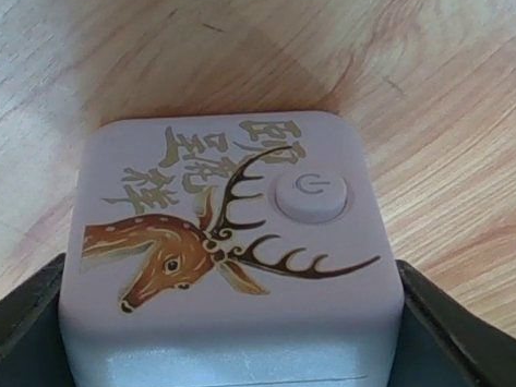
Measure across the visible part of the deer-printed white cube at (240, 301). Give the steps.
True span ≈ 5.4 cm
Edge pixels: (60, 312), (402, 292)
Apparent span = √((402 − 60)² + (312 − 292)²) = 343 px
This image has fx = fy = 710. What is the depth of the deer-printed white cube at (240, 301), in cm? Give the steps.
Depth = focal length × true span / apparent span = 710 × 5.4 / 343 = 11.2 cm
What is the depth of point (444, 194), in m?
0.177
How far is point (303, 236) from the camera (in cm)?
11.8
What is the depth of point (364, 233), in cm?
11.9
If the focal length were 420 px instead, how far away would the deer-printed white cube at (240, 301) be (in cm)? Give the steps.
Depth = focal length × true span / apparent span = 420 × 5.4 / 343 = 6.6 cm
